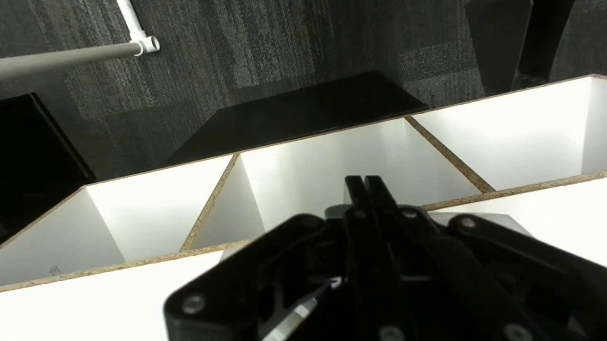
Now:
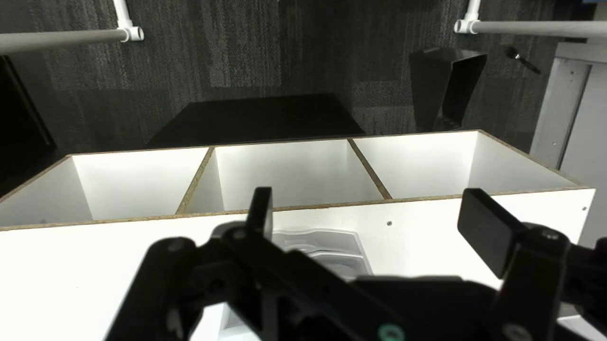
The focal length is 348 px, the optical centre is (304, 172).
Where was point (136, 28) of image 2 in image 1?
[150, 38]
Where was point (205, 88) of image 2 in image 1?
[232, 91]
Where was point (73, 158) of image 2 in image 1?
[87, 189]
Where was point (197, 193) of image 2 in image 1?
[215, 214]
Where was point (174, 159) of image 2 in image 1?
[196, 174]
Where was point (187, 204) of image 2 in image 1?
[197, 234]
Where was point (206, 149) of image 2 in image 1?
[229, 158]
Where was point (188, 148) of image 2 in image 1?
[209, 159]
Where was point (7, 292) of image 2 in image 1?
out of view
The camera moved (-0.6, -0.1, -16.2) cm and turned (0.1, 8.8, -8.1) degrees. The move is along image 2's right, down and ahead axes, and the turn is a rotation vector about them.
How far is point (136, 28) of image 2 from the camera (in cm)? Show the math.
In image 1: (150, 38)
Lens distortion: small
With the camera's turn undone = (150, 38) rotated by (-0.1, -8.8, 8.1) degrees = (104, 2)
Parallax in x = 104 - 136 = -32 px
Pixels from centre = 104 - 304 = -200 px
Depth = (focal length * move right - pixels from centre * move ahead) / parallax = (348 * (-0.6) - (-200) * (-16.2)) / (-32) = (-208.8 - 3240) / (-32) = -3448.8 / (-32) = 107.8 cm
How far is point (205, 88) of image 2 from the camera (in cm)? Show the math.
In image 1: (232, 91)
Lens distortion: small
With the camera's turn undone = (232, 91) rotated by (-0.1, -8.8, 8.1) degrees = (187, 75)
Parallax in x = 187 - 205 = -18 px
Pixels from centre = 187 - 304 = -117 px
Depth = (focal length * move right - pixels from centre * move ahead) / parallax = (348 * (-0.6) - (-117) * (-16.2)) / (-18) = (-208.8 - 1895.4) / (-18) = -2104.2 / (-18) = 116.9 cm
